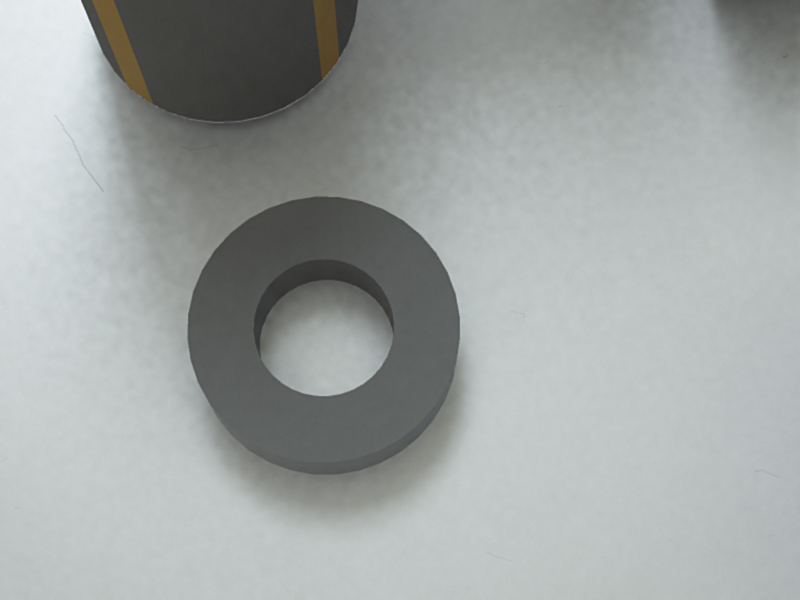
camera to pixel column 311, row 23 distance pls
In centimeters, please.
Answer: roughly 40.2 cm
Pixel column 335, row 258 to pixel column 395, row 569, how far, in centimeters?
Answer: roughly 7.3 cm
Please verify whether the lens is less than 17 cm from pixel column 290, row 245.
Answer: no
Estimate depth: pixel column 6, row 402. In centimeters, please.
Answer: roughly 42.4 cm
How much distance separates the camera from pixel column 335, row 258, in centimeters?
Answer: roughly 41.3 cm
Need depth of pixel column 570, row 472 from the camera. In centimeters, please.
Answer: roughly 42.0 cm
